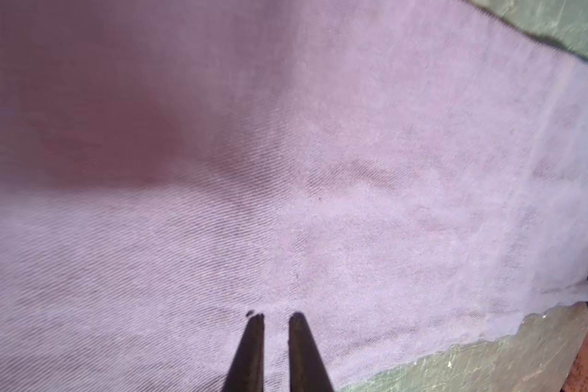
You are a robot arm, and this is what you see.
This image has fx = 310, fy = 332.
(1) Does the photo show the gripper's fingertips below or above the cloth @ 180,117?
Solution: In the photo, the gripper's fingertips are below the cloth @ 180,117.
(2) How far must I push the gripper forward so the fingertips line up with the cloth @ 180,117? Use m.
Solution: That'd be 0.052 meters.
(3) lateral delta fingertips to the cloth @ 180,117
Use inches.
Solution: Roughly 1.4 inches left for the cloth @ 180,117.
